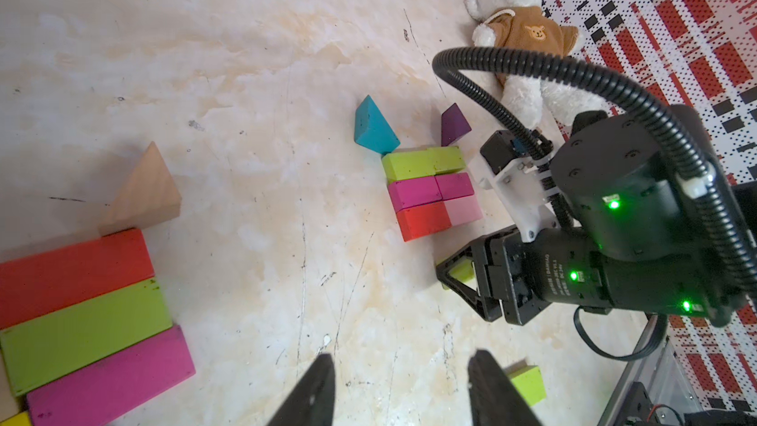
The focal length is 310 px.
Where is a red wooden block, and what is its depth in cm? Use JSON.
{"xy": [66, 276], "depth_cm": 15.9}
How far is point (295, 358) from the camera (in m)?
0.222
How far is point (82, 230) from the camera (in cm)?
18.0
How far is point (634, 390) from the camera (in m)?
0.456
